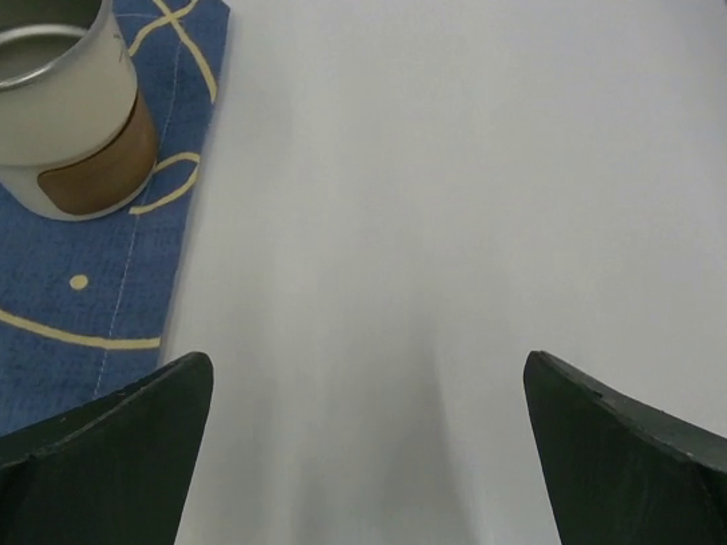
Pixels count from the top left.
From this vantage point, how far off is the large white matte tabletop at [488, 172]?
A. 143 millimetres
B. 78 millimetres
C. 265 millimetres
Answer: C
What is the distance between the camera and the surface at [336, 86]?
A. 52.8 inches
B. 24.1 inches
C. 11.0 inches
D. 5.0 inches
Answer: C
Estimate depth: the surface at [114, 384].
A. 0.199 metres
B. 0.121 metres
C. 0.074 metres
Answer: A
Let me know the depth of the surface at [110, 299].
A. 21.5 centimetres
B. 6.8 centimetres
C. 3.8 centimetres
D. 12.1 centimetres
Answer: A
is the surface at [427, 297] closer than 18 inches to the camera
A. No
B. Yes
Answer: B
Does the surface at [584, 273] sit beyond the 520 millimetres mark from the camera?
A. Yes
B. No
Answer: B
